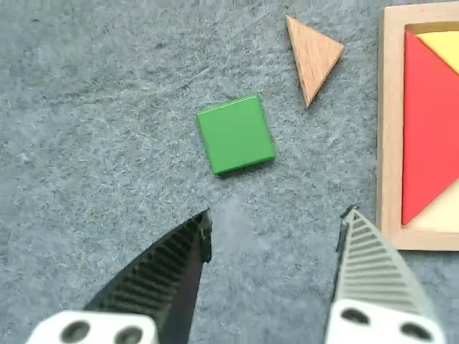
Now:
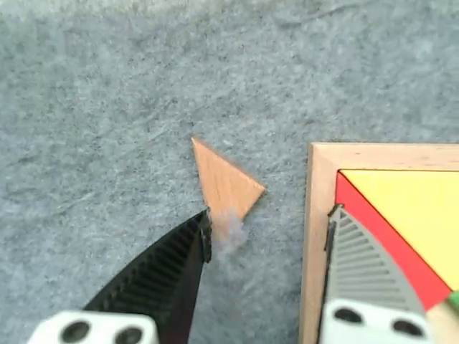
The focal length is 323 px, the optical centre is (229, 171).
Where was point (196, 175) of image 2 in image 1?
[290, 49]
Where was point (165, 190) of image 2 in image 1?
[265, 63]
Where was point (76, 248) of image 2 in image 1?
[194, 114]
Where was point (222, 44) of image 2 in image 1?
out of view
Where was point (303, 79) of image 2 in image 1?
out of view
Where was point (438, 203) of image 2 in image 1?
out of view
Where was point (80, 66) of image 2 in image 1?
out of view
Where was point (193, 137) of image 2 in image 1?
[288, 17]
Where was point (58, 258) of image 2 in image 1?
[180, 124]
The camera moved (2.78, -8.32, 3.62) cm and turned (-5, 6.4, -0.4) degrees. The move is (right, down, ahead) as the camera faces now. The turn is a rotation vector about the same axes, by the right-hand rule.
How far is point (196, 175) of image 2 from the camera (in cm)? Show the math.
Match in image 1: (290, 49)
Lens distortion: small
Corrected for the turn = (290, 49) rotated by (5, -6.4, 0.4) degrees = (256, 18)
Disparity in y = 18 - 175 = -157 px
Pixels from centre = 18 - 171 = -153 px
Depth = (focal length * move down - pixels from centre * move ahead) / disparity = (323 * (-8.32) - (-153) * 3.62) / (-157) = (-2687.36 - (-553.86)) / (-157) = -2133.5 / (-157) = 13.6 cm
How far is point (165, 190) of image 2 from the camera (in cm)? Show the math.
Match in image 1: (265, 63)
Lens distortion: small
Corrected for the turn = (265, 63) rotated by (5, -6.4, 0.4) degrees = (230, 32)
Disparity in y = 32 - 190 = -158 px
Pixels from centre = 32 - 171 = -139 px
Depth = (focal length * move down - pixels from centre * move ahead) / disparity = (323 * (-8.32) - (-139) * 3.62) / (-158) = (-2687.36 - (-503.18)) / (-158) = -2184.18 / (-158) = 13.8 cm
